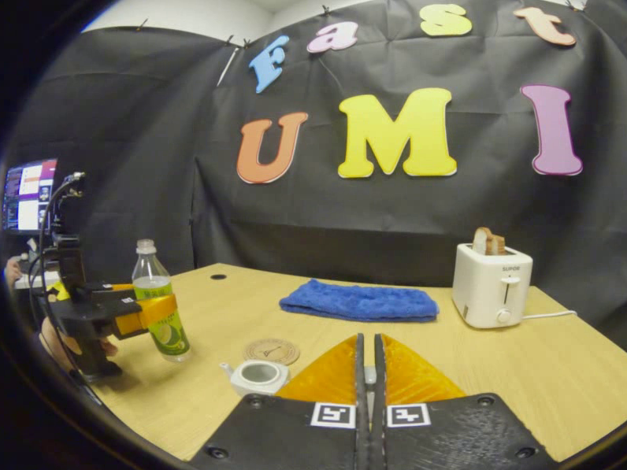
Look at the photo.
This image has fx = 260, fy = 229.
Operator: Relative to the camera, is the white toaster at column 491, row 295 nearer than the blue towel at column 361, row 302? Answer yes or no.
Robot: yes
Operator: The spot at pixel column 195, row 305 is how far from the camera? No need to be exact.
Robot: 58 centimetres
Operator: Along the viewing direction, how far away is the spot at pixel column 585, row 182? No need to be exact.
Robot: 34 centimetres
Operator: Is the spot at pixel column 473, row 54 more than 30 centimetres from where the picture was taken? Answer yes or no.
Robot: yes
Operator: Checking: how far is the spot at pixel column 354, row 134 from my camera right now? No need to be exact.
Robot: 73 centimetres
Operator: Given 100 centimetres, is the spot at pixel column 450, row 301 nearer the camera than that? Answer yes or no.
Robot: yes
